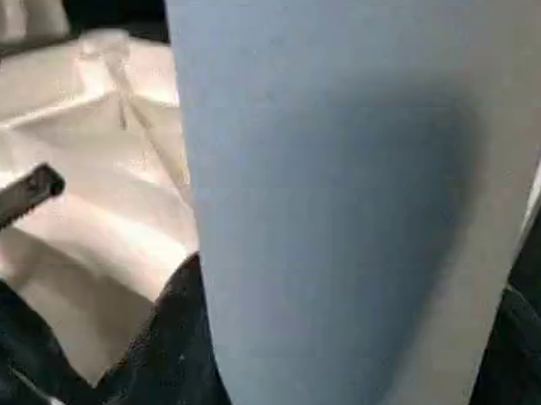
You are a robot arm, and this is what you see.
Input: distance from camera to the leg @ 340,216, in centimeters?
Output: ~4.9 cm
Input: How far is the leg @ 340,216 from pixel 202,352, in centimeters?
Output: ~3.1 cm
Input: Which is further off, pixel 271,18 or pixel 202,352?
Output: pixel 202,352
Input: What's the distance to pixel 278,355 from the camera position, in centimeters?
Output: ~5.9 cm
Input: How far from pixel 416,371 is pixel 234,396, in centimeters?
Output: ~2.5 cm
